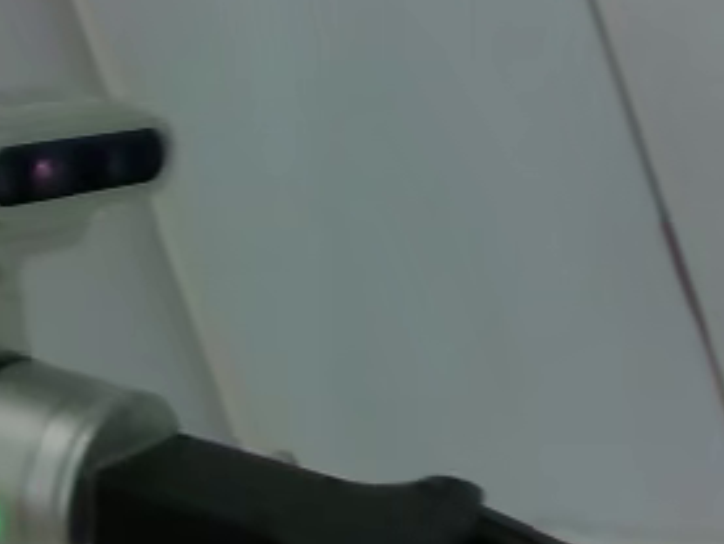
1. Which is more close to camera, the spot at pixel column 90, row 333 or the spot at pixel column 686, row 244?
The spot at pixel column 686, row 244
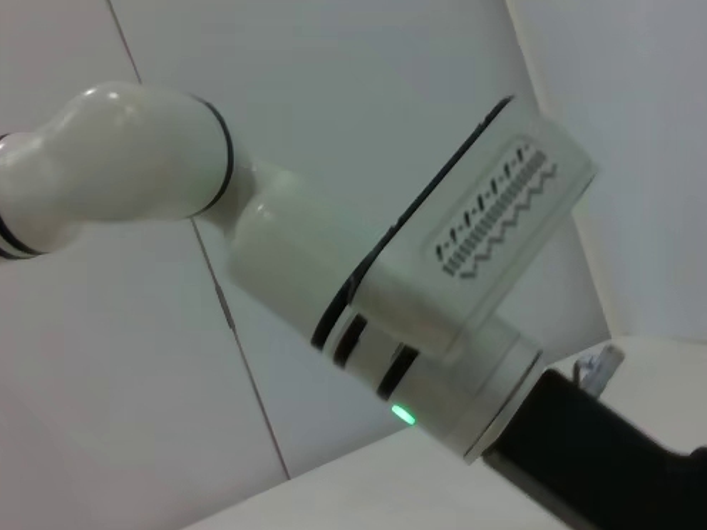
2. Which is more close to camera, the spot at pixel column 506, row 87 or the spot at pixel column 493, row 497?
The spot at pixel column 493, row 497
